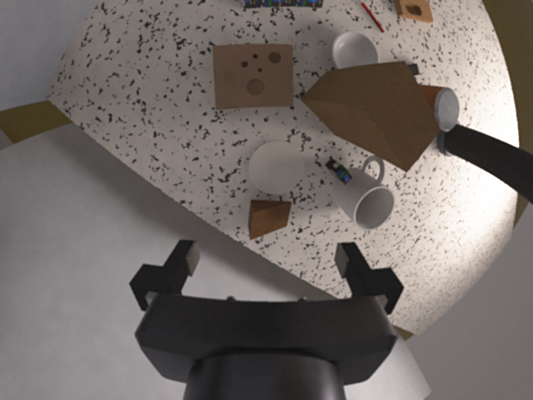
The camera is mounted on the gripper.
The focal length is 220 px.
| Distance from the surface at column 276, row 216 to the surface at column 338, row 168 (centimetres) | 13.1 |
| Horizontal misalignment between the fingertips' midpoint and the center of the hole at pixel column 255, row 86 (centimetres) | 12.5 |
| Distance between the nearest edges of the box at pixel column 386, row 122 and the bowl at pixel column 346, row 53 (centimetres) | 0.5 |
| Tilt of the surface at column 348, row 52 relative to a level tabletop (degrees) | 0 |
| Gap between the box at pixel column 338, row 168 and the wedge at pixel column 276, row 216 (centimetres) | 8.5 |
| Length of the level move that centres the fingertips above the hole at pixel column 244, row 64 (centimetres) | 15.9 |
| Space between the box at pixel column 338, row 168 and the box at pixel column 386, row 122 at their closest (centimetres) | 3.9 |
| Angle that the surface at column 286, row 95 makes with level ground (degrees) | 0 |
